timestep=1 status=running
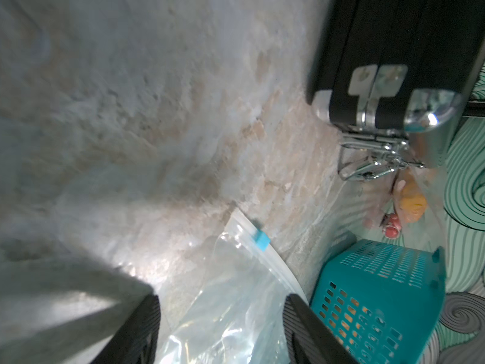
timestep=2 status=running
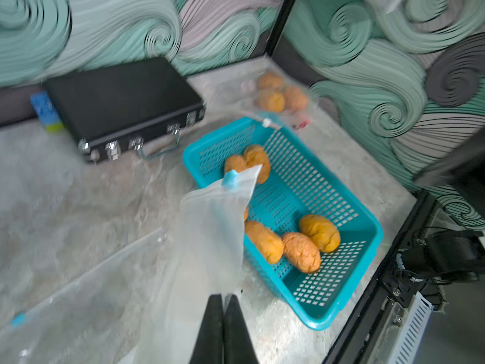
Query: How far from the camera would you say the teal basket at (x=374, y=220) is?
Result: 435 mm
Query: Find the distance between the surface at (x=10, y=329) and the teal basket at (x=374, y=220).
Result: 636 mm
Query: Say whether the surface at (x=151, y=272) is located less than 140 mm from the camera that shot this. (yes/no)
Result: no
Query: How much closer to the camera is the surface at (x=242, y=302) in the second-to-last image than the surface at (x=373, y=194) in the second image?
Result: 486 mm
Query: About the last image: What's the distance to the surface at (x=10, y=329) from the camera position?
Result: 255 mm
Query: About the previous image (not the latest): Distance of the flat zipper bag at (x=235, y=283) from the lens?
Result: 143 mm
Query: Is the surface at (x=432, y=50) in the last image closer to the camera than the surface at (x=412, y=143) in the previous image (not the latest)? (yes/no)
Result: no
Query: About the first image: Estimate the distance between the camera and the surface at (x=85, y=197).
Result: 63 mm
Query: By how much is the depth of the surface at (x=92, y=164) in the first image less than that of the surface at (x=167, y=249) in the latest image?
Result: 316 mm
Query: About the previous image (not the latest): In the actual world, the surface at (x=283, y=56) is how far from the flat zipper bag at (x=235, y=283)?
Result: 135 mm
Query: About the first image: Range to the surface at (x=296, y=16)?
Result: 110 mm
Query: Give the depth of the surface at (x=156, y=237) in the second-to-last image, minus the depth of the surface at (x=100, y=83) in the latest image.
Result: -352 mm
